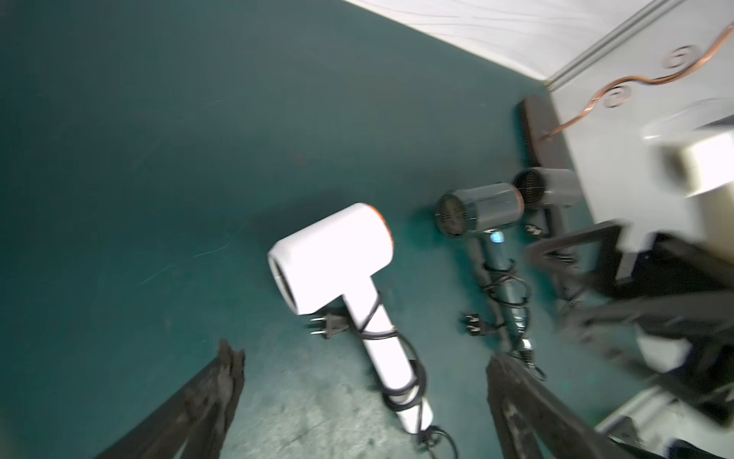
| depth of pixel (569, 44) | 0.637 metres |
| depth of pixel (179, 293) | 0.241 metres |
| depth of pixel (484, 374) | 0.363 metres |
